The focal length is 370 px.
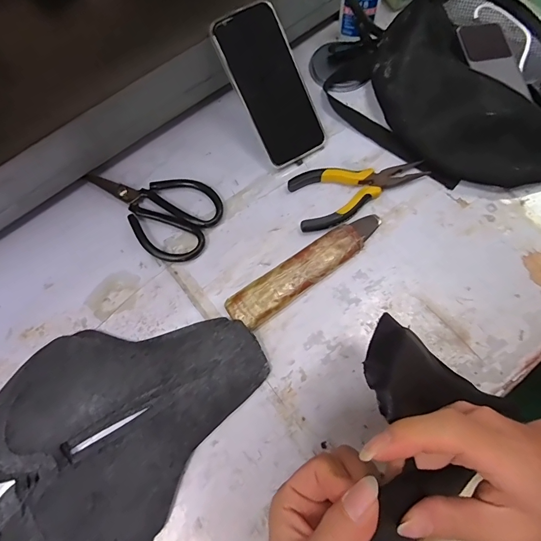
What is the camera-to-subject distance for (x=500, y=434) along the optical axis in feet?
0.672

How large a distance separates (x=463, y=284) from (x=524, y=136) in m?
0.175

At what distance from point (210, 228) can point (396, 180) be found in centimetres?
21.9

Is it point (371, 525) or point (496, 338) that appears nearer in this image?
point (371, 525)

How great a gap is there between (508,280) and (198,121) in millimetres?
405

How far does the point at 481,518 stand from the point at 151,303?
1.088 ft

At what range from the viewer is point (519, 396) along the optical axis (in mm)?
1209

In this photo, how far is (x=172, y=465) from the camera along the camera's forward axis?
0.345 m

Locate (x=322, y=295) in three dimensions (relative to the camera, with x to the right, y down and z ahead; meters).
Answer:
(0.055, 0.027, 0.396)

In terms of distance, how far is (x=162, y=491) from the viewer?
34.0cm

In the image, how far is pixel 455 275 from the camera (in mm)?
397

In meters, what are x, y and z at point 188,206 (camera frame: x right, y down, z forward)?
(-0.095, -0.074, 0.432)

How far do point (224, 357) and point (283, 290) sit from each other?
0.089 meters

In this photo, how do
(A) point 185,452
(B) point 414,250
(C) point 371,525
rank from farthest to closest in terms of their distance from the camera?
1. (B) point 414,250
2. (A) point 185,452
3. (C) point 371,525

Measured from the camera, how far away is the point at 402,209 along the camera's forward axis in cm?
42.1

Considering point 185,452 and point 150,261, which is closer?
point 185,452

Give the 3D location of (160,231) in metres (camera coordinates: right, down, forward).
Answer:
(-0.126, -0.044, 0.428)

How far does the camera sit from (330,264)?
1.277ft

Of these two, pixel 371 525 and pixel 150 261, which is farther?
pixel 150 261

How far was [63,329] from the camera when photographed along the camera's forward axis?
0.396 metres

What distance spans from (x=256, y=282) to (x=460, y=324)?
212 mm

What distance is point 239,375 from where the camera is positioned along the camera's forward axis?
0.362 meters

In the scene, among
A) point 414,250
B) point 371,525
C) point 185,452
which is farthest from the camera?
point 414,250
